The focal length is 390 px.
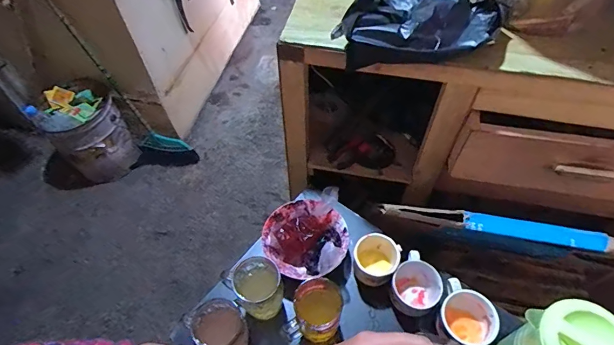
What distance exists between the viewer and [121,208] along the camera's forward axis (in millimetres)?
1856

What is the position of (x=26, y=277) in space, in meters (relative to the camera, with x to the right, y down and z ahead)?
(-1.276, 0.477, 1.791)

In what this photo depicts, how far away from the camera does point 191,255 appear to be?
65.59 inches

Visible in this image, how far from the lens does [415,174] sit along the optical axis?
842 mm

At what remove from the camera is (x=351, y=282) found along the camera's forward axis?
73.1cm

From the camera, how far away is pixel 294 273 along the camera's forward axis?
2.305 feet

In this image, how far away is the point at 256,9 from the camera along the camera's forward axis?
8.344ft

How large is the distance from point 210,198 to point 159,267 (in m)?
0.356

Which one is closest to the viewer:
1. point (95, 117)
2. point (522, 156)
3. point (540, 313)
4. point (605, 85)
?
point (540, 313)

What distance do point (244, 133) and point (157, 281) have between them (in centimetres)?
79.7

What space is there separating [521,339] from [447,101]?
0.381 metres

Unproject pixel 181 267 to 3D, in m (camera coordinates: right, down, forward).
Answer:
(-0.525, 0.395, 1.643)

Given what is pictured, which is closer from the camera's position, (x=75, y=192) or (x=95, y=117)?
(x=95, y=117)

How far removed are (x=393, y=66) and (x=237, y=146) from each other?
4.549 ft

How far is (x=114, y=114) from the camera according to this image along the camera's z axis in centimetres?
169.5

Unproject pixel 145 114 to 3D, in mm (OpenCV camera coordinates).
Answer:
(-738, -265, 1799)

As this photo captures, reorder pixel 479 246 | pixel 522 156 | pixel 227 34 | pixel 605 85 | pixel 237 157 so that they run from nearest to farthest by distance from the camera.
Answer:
1. pixel 605 85
2. pixel 522 156
3. pixel 479 246
4. pixel 237 157
5. pixel 227 34

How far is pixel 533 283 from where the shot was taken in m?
0.891

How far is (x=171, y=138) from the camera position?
184.7cm

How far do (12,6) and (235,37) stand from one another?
3.853 feet

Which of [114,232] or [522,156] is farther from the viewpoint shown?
[114,232]

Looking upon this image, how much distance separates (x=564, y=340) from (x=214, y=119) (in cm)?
181.5

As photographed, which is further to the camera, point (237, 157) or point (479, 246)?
point (237, 157)
